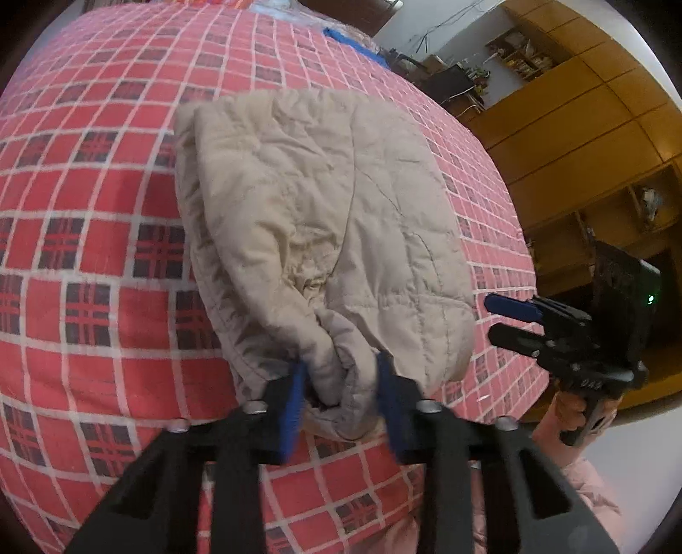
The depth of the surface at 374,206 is 158 millimetres.
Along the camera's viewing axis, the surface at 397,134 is 198 millimetres out.
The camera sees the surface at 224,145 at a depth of 117 millimetres.
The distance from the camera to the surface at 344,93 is 177 millimetres.
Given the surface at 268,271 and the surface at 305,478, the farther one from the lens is the surface at 305,478.
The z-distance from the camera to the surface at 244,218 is 109 millimetres.
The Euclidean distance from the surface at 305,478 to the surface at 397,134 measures 303 millimetres.
